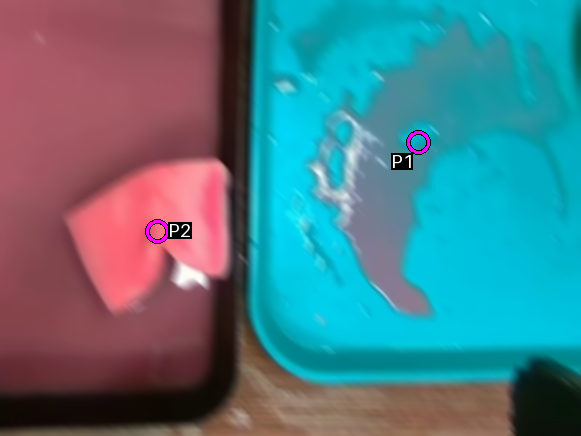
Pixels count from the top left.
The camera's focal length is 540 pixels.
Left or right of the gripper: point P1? right
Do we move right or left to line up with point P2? left
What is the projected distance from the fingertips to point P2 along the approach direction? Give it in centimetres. around 16.0 centimeters
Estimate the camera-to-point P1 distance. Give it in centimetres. around 33.4 centimeters
